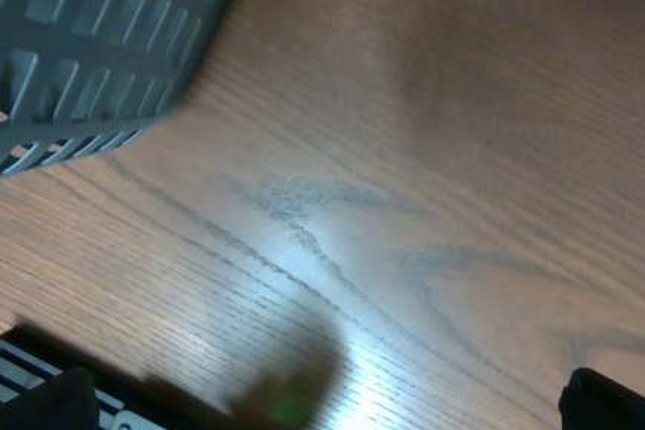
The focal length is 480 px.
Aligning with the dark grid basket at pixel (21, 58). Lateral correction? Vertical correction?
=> The gripper is lined up with the dark grid basket once it moves 9.6 centimetres to the left and 5.4 centimetres up.
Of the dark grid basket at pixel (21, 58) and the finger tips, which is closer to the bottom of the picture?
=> The finger tips are nearer the bottom of the picture than the dark grid basket at pixel (21, 58).
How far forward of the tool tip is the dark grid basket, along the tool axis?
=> Along the tool axis, the dark grid basket sits beyond the tool tip by 9.0 centimetres.
